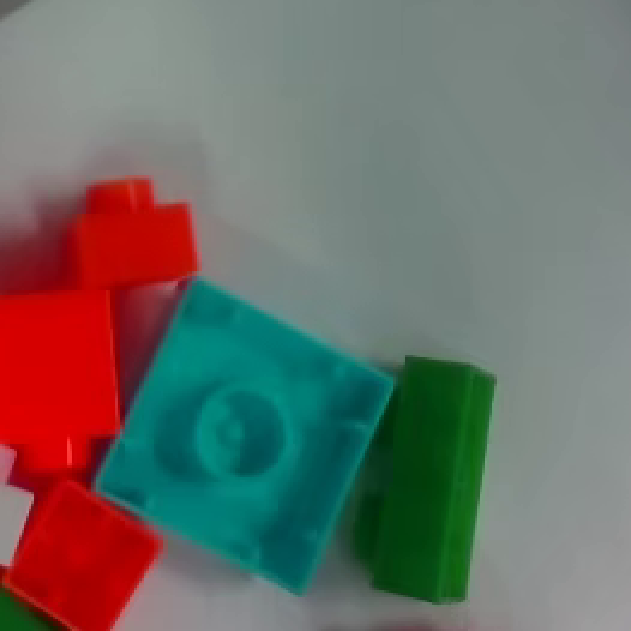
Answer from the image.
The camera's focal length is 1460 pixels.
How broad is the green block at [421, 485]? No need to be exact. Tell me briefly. My estimate is 15 mm.
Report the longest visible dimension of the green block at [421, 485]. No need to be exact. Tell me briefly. 31 mm or so.
